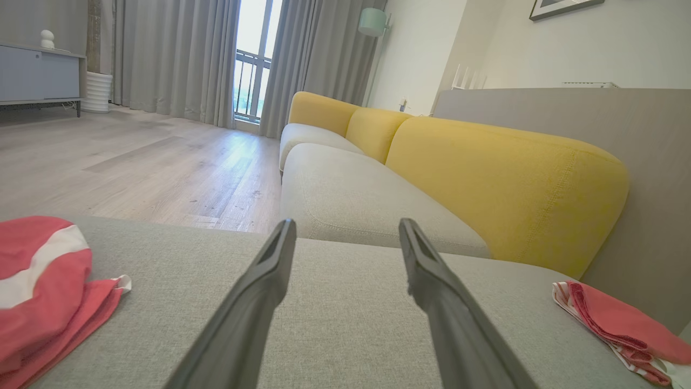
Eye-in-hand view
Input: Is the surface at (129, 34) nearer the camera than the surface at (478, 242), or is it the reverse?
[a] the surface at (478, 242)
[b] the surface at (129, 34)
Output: [a] the surface at (478, 242)
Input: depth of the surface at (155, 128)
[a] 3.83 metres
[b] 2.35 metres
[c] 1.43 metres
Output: [b] 2.35 metres
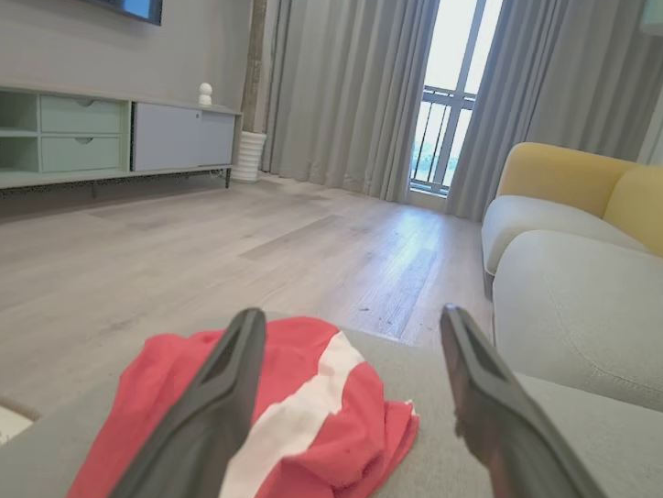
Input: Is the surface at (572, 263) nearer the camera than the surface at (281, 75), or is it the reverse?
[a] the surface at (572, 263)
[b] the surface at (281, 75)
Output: [a] the surface at (572, 263)
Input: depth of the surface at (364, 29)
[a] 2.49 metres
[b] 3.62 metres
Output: [b] 3.62 metres
